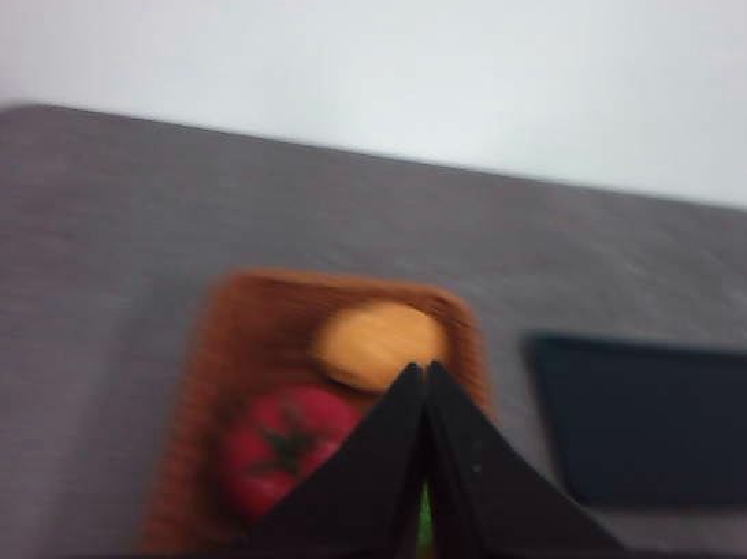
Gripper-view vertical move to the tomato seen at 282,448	down
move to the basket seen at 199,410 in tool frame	13.7 centimeters left, then 16.1 centimeters down, then 20.8 centimeters forward
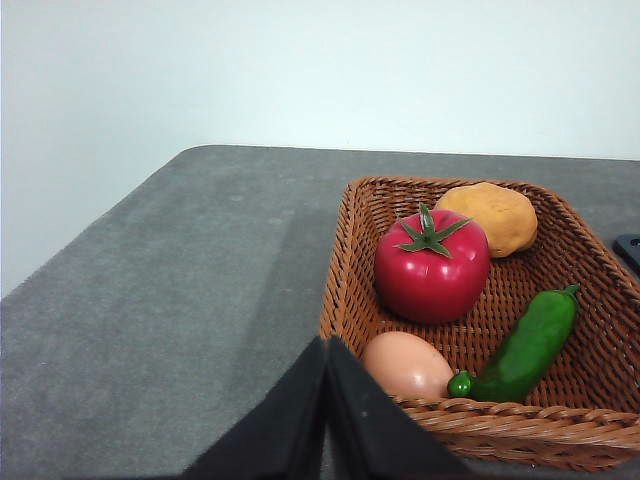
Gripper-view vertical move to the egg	down
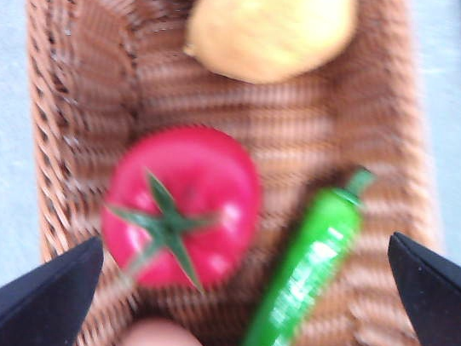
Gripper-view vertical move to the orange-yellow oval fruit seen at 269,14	up
